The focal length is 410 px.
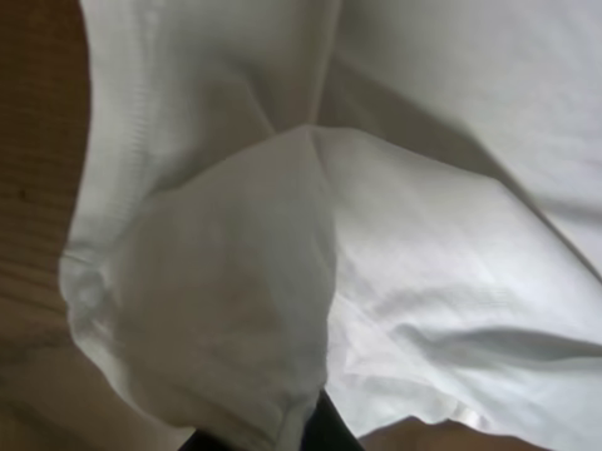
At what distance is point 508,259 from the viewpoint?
0.18m

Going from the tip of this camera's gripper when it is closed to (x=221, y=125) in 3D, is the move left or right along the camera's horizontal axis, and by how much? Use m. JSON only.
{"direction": "left", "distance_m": 0.023}

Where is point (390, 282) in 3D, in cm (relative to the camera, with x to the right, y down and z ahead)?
(3.9, 2.5, 18.0)

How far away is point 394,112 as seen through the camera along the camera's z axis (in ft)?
0.55

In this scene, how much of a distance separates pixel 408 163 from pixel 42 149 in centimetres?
14.8

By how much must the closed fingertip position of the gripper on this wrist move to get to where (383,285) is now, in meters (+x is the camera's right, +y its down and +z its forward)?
(0.044, -0.008, 0.085)

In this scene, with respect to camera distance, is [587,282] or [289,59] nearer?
[289,59]

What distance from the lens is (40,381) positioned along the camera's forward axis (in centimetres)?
17.2

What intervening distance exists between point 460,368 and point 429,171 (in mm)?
94

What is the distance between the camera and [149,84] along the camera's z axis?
0.15m

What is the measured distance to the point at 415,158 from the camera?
0.17 meters

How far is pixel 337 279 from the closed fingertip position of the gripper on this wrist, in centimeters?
8.6

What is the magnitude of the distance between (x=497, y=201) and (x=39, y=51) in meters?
0.19

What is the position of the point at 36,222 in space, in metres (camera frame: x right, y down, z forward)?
(-0.109, -0.001, 0.159)

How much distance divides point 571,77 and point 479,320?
11.0 centimetres

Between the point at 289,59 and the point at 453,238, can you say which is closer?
the point at 289,59

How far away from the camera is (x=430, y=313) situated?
18.6 centimetres

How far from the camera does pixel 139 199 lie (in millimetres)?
161

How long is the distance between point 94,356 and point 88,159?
0.09m

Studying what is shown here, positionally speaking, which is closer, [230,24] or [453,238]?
[230,24]

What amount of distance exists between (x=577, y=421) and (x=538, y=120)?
0.486 ft

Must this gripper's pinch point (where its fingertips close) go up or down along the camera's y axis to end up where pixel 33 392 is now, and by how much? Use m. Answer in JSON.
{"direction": "down", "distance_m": 0.041}

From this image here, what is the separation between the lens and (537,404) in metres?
0.20

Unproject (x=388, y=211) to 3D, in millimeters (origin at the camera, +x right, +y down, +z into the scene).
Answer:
(36, -6, 174)

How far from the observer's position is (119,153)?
0.16m
